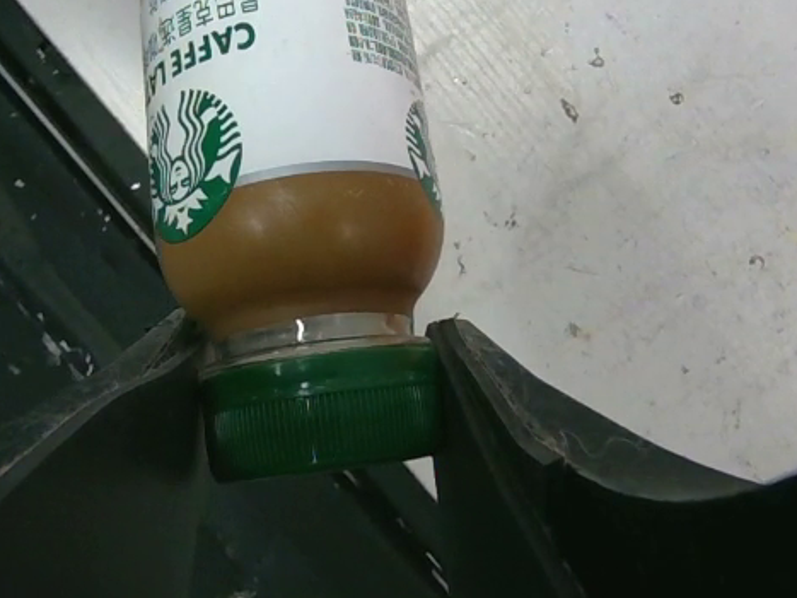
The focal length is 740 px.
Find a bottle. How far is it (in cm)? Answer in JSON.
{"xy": [292, 164], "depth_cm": 11.2}
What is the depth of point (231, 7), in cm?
12.1
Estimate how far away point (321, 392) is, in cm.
10.7
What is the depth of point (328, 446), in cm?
10.6
